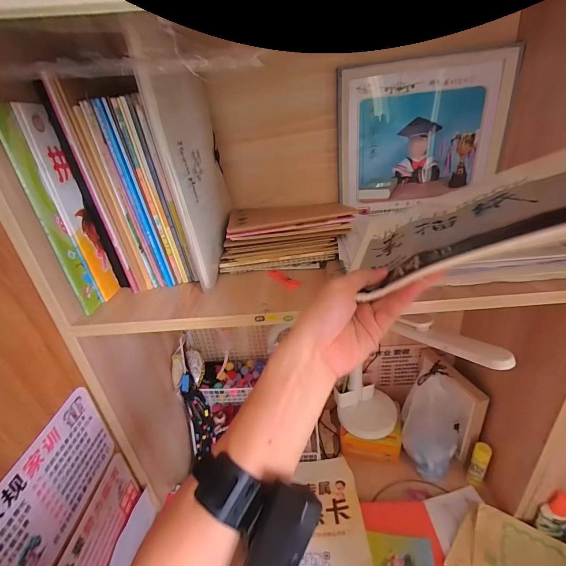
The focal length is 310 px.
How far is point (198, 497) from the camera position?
23.0 cm

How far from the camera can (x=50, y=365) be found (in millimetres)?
392

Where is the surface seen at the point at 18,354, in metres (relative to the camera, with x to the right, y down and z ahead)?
(-0.297, 0.080, 0.347)

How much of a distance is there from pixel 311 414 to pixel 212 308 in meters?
0.218

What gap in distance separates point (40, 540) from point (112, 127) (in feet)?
1.622

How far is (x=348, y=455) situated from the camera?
2.387ft

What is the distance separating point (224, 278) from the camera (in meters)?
0.486

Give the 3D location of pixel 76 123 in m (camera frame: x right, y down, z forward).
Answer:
(-0.248, -0.191, 0.372)

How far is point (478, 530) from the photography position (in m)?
0.580

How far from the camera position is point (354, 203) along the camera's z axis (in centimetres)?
59.2

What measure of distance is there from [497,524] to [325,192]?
71.3 centimetres

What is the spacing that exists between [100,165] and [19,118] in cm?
8.5

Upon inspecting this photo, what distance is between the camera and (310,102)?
0.553 meters

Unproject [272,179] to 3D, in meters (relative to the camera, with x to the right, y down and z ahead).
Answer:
(-0.020, -0.201, 0.601)

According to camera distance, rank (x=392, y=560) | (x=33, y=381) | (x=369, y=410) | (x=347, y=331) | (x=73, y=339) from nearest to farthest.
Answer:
(x=347, y=331) < (x=33, y=381) < (x=73, y=339) < (x=392, y=560) < (x=369, y=410)

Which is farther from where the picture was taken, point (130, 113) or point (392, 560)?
point (392, 560)

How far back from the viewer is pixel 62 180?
0.394 meters

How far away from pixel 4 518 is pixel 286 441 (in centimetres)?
31.7

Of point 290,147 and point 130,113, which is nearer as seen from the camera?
point 130,113

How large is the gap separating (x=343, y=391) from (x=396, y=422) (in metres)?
0.142

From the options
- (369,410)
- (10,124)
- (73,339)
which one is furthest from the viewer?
(369,410)

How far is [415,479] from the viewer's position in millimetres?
706

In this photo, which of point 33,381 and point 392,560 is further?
point 392,560
